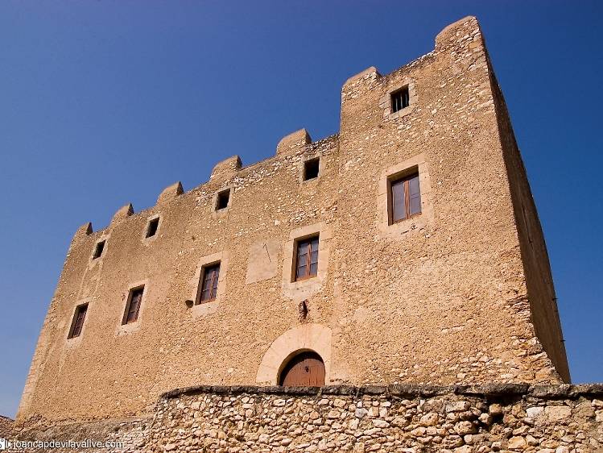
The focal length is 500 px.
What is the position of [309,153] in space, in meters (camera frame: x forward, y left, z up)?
(12.51, -0.20, 1.81)

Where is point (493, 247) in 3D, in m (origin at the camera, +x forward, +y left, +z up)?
(7.71, -2.94, -0.31)

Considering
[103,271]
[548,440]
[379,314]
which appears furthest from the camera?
[103,271]

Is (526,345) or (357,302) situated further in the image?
(357,302)

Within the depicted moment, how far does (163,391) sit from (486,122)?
28.9 ft

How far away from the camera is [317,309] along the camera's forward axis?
991cm

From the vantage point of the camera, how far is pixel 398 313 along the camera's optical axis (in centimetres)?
817

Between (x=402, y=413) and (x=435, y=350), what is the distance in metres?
2.31

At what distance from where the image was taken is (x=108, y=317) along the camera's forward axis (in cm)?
1441

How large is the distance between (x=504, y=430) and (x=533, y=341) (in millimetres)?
2266

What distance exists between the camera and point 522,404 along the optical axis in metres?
4.85

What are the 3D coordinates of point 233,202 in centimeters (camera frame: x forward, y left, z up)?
(1344, 183, 63)

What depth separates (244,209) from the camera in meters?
13.0

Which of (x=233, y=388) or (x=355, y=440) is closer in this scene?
(x=355, y=440)

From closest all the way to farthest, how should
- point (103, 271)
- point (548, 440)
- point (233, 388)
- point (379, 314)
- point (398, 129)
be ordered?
point (548, 440) → point (233, 388) → point (379, 314) → point (398, 129) → point (103, 271)

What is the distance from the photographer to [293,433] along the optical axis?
5.96 m

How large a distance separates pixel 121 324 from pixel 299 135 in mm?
7072

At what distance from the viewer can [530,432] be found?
468 cm

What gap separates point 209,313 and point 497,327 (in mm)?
6806

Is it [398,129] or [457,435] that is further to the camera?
[398,129]

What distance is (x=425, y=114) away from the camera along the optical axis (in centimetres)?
997

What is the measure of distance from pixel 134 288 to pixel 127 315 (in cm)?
77

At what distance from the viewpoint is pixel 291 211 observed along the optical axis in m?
11.9
